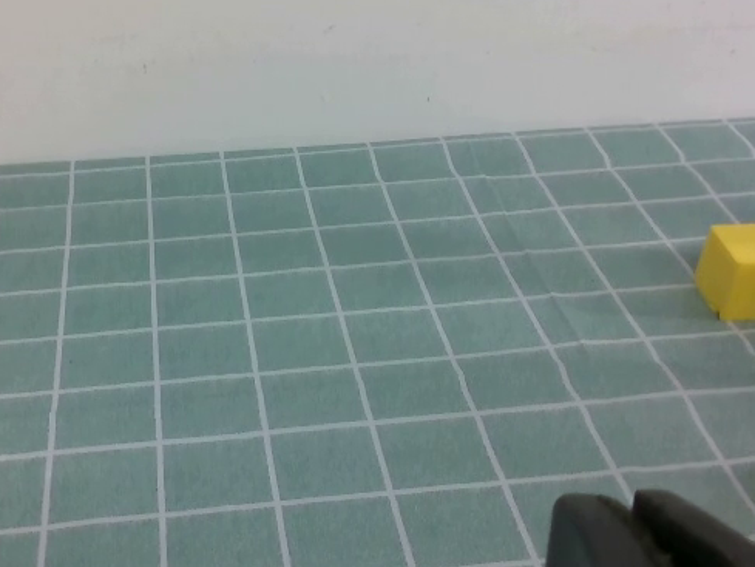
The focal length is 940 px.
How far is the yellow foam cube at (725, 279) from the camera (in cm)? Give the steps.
Physical size: about 4.8 cm
Edges: (725, 226), (725, 319)
Size in the image = 319 - 226 = 93 px
Depth = focal length * physical size / size in the image = 940 * 4.8 / 93 = 48.5 cm
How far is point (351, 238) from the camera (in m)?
0.556
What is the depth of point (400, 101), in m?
0.635
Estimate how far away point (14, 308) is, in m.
0.508
